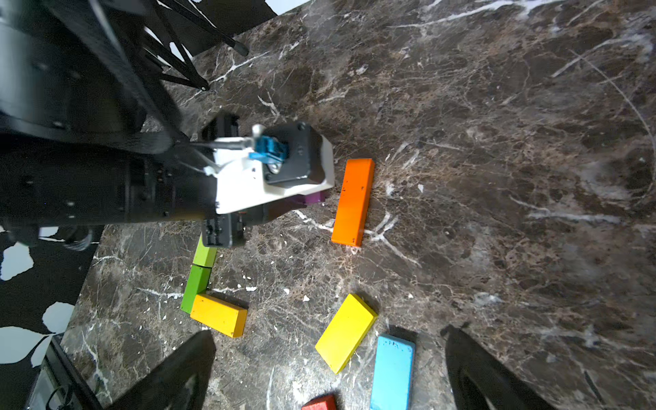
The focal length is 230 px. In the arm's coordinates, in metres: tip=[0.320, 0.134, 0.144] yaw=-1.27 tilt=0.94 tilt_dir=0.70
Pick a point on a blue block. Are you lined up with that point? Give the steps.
Blue block: pixel (395, 352)
Going straight down, the gripper lands at: (397, 324)
Gap right in the image: about -0.001 m
Gap up in the image: about -0.019 m
Image right, in the arm's axes = (cos(yaw), sin(yaw)) = (cos(-1.27), sin(-1.27)) = (0.296, -0.955)
Image up, in the arm's axes = (-sin(yaw), cos(yaw)) = (0.955, 0.296)
Move = gap right * image right + gap up * image up = -0.001 * (0.296, -0.955) + (-0.019) * (0.955, 0.296) = (-0.018, -0.005) m
Target = tip + move = (0.320, 0.134) + (-0.018, -0.005) = (0.302, 0.129) m
Distance to move = sqrt((-0.018)^2 + (-0.005)^2) = 0.019 m
Lined up (within 0.02 m)? 0.019 < 0.02, so yes
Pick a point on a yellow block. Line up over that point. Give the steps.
Yellow block: pixel (354, 319)
Going straight down, the gripper lands at: (397, 324)
Gap right in the image: about -0.035 m
Gap up in the image: about 0.003 m
Image right, in the arm's axes = (cos(yaw), sin(yaw)) = (cos(-1.27), sin(-1.27)) = (0.296, -0.955)
Image up, in the arm's axes = (-sin(yaw), cos(yaw)) = (0.955, 0.296)
Move = gap right * image right + gap up * image up = -0.035 * (0.296, -0.955) + 0.003 * (0.955, 0.296) = (-0.007, 0.034) m
Target = tip + move = (0.320, 0.134) + (-0.007, 0.034) = (0.313, 0.168) m
Distance to move = sqrt((-0.007)^2 + 0.034^2) = 0.035 m
Lined up to begin with (within 0.02 m)? 0.035 >= 0.02, so no
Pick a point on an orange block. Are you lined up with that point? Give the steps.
Orange block: pixel (358, 175)
Going straight down, the gripper lands at: (397, 324)
Gap right in the image: about -0.021 m
Gap up in the image: about 0.135 m
Image right, in the arm's axes = (cos(yaw), sin(yaw)) = (cos(-1.27), sin(-1.27)) = (0.296, -0.955)
Image up, in the arm's axes = (-sin(yaw), cos(yaw)) = (0.955, 0.296)
Move = gap right * image right + gap up * image up = -0.021 * (0.296, -0.955) + 0.135 * (0.955, 0.296) = (0.123, 0.060) m
Target = tip + move = (0.320, 0.134) + (0.123, 0.060) = (0.443, 0.194) m
Distance to move = sqrt(0.123^2 + 0.060^2) = 0.137 m
Lined up (within 0.02 m)? 0.137 >= 0.02, so no
